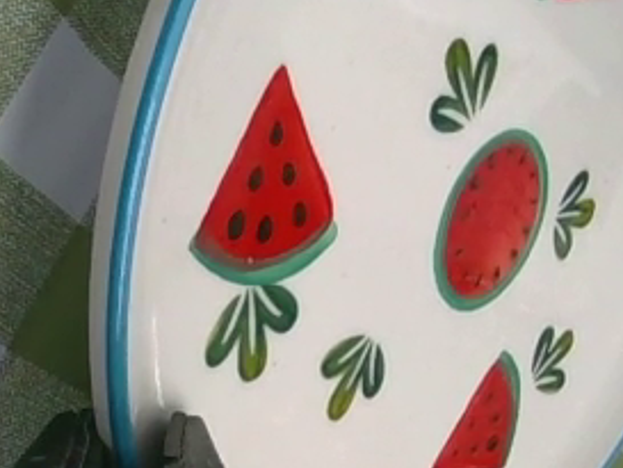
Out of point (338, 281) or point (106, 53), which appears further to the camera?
point (338, 281)

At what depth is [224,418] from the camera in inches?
6.25

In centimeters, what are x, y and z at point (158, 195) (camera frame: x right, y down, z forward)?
(-2.4, -0.6, 13.7)

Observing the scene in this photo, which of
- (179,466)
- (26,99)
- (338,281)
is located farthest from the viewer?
(338,281)

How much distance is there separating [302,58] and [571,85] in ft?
0.286

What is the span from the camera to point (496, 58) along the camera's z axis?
197 millimetres

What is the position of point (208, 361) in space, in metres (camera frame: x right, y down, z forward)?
(-0.018, 0.022, 0.152)

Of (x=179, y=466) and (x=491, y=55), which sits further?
(x=491, y=55)

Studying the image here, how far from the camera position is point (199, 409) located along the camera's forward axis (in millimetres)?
152

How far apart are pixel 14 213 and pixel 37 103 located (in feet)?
0.060

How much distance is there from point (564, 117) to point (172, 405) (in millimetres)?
123

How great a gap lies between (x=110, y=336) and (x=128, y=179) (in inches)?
0.90

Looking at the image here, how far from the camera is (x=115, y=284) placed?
0.127m

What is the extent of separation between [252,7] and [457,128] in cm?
6.3

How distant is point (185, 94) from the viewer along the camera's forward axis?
0.454 ft

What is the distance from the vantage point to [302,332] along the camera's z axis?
17.2 cm

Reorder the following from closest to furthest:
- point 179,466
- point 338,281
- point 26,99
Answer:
point 179,466 → point 26,99 → point 338,281

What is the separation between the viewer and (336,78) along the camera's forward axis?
0.165m

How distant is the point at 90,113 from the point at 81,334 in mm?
38

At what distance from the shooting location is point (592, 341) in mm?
257

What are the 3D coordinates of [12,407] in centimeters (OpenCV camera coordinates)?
(-5.1, 2.9, 14.5)

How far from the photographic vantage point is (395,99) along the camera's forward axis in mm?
178

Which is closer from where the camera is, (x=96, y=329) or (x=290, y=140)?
(x=96, y=329)
